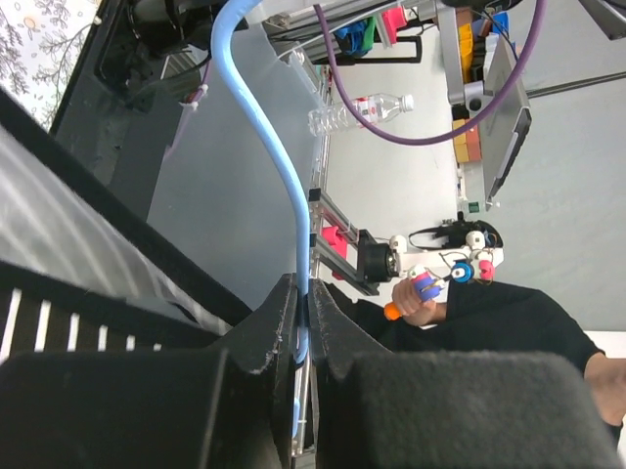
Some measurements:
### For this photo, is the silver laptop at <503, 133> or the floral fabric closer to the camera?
The floral fabric.

